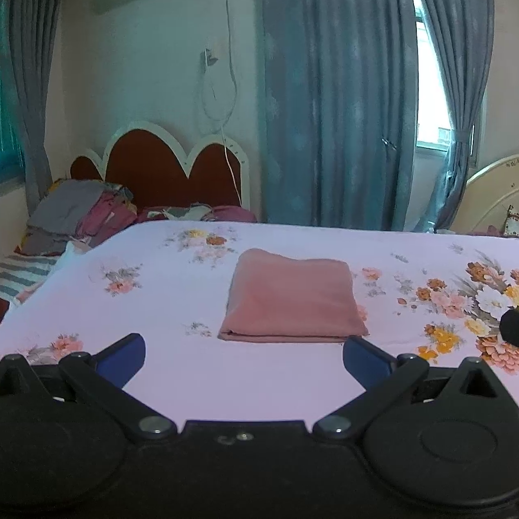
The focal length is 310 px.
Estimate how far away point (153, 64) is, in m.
1.593
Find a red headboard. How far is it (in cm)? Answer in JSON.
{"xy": [171, 172], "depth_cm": 184.8}
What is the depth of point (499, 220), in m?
1.449
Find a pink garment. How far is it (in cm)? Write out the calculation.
Position in the image: (291, 300)
Endpoints: (229, 293), (356, 302)
Size in the image = √((356 - 229)² + (302 - 293)²) = 127 px
Real size ≈ 26.4 cm
Distance from the camera = focal length × real size / size in the image = 310 × 26.4 / 127 = 64.4 cm
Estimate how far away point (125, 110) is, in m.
1.780
